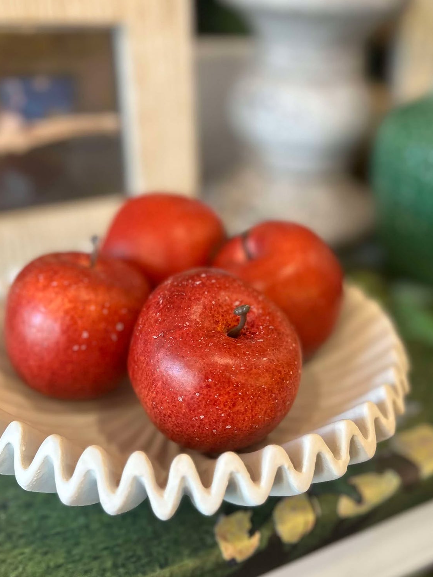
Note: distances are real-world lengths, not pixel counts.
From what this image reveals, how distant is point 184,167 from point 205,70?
9.3 inches

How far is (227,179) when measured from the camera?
76 centimetres

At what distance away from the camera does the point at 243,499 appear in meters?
0.27

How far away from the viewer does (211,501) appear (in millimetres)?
253

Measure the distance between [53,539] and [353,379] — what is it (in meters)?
0.21

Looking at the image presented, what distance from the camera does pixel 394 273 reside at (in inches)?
26.2

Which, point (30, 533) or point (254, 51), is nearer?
point (30, 533)

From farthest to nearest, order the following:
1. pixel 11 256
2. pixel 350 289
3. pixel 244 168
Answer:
pixel 244 168 > pixel 11 256 > pixel 350 289

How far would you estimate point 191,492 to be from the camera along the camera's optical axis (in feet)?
0.86

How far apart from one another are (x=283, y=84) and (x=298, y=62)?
4 centimetres

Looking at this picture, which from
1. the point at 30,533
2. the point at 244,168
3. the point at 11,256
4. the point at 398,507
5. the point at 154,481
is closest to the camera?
the point at 154,481

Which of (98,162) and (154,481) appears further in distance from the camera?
(98,162)

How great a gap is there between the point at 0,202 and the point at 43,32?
16 cm

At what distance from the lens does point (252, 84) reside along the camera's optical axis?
677 mm

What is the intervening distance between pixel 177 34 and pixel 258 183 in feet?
0.67

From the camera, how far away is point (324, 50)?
66 centimetres

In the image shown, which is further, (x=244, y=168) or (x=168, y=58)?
(x=244, y=168)

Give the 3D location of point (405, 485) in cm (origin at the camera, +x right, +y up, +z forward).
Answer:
(13, -13, 38)

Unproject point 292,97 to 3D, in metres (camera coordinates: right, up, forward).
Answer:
(0.09, 0.21, 0.64)

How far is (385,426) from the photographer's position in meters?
0.30

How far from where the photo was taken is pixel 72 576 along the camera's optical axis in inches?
11.6

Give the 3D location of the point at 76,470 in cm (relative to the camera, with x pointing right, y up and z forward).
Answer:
(-7, -9, 26)

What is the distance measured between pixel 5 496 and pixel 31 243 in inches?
11.1
